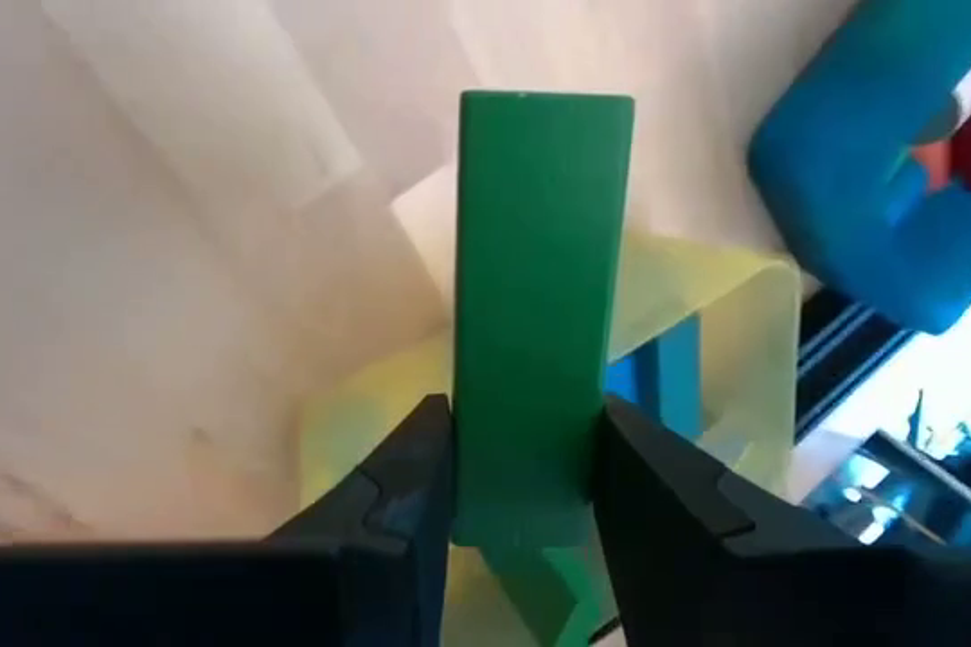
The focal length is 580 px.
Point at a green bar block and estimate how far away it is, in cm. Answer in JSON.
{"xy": [542, 173], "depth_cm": 7.9}
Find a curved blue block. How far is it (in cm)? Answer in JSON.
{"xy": [851, 97], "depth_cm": 23.0}
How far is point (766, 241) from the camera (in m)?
0.290
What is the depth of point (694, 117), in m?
0.238
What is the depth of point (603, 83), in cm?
21.3
